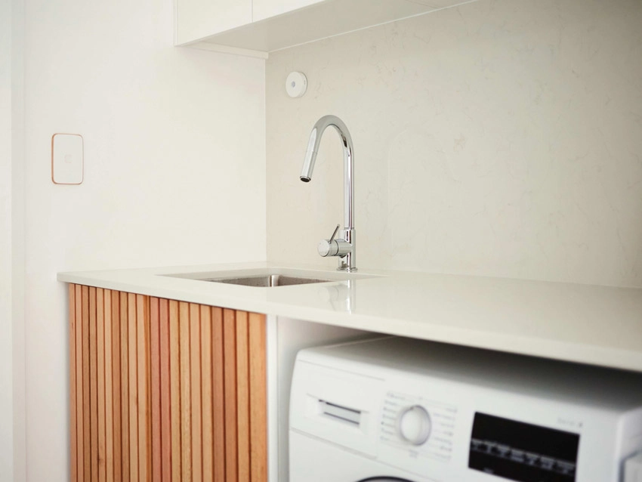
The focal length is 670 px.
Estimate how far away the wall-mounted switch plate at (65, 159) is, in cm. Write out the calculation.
Endpoints: (67, 133), (67, 185)
True size ≈ 15.1 cm
Apparent size = 185 - 133 = 52 px
Depth = focal length · true size / apparent size = 670 · 15.1 / 52 = 194.6 cm
